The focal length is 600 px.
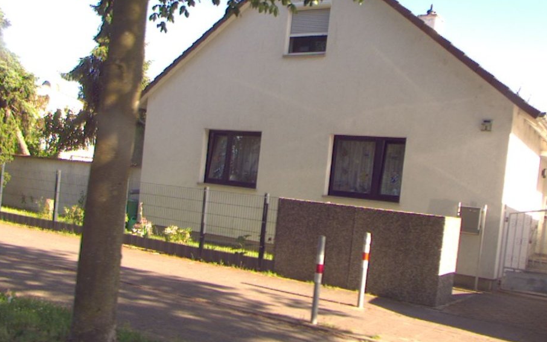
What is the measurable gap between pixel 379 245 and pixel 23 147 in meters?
13.7

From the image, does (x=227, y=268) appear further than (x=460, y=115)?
No

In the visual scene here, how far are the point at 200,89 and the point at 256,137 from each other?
1880 millimetres

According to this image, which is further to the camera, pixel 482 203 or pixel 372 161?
pixel 372 161

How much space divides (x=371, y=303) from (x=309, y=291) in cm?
96

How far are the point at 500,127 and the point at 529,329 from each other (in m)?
4.21

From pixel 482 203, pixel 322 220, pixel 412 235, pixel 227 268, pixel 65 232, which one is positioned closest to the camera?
pixel 412 235

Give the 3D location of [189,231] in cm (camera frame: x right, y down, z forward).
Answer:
(-198, 138, 1407)

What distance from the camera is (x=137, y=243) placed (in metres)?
11.4

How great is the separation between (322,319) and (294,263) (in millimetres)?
2774

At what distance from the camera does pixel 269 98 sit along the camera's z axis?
1332 centimetres

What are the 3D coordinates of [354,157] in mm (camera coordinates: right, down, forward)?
(1719, -268, 12774)

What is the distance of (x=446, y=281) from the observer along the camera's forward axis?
337 inches

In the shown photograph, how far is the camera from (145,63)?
4.46 metres

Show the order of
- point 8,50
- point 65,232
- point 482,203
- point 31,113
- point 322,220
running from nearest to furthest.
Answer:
point 322,220 → point 482,203 → point 65,232 → point 31,113 → point 8,50

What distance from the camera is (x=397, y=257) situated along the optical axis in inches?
343

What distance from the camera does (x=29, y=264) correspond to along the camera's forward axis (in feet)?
28.3

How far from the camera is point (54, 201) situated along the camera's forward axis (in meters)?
15.4

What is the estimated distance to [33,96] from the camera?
18.6 meters

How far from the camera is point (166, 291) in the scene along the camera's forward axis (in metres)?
7.51

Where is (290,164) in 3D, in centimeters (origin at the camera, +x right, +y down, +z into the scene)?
(36, -12, 1293)

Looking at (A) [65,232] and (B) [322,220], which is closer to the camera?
(B) [322,220]

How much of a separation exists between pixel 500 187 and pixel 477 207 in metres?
0.52
